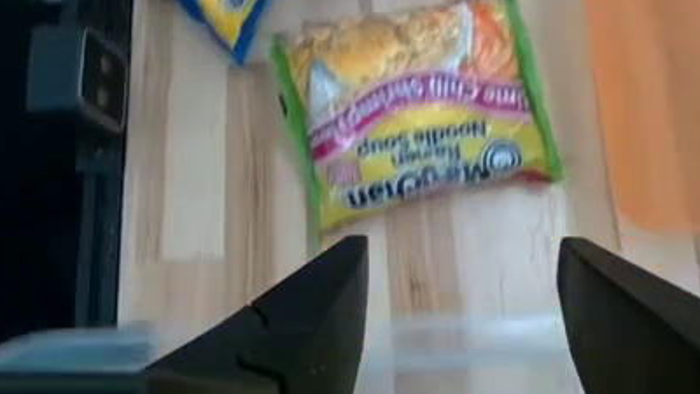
Q: Which one's further back, the green-edged noodle soup packet at (417, 125) or the spot at (569, 28)?
A: the spot at (569, 28)
Q: More than 72cm between the camera and the spot at (284, 151)? True or false?
A: false
Q: What's the depth of the spot at (359, 109) in this frame? Roughly is fine.
A: 29cm
Q: Is the spot at (212, 221) more than 20cm from where the picture was taken? True or false?
A: true
